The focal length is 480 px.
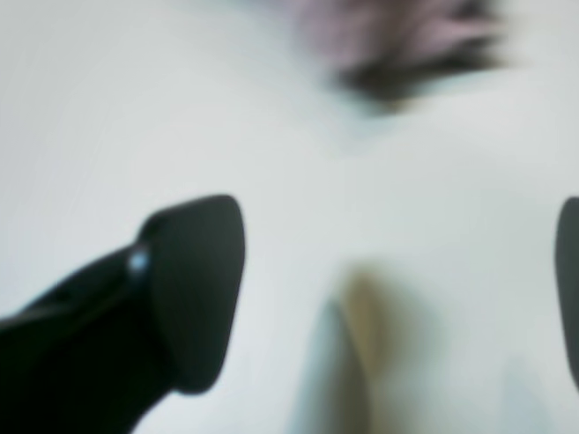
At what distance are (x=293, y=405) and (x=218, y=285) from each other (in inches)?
2.53

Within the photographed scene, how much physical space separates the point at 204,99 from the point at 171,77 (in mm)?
16

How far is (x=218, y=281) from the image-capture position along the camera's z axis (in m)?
0.10

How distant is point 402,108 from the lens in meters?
0.17

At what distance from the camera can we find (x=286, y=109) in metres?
0.18

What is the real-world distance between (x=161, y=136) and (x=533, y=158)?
5.22 inches

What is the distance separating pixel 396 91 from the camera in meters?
0.18

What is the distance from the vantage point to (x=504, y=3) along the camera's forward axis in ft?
0.62

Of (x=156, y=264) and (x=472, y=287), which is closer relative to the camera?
(x=156, y=264)

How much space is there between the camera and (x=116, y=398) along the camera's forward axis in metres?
0.08

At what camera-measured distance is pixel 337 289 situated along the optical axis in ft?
0.50

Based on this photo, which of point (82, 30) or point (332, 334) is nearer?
point (332, 334)

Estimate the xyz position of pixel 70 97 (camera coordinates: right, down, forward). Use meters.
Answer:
(-0.076, -0.043, 0.201)

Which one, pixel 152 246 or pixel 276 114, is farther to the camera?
pixel 276 114

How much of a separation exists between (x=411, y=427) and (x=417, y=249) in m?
0.06

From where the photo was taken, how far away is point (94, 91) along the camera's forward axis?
20.0cm

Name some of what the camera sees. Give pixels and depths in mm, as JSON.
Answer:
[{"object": "blurred t-shirt", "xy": [397, 15], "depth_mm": 177}]

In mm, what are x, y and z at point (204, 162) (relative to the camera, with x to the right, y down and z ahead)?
(-28, -18, 180)
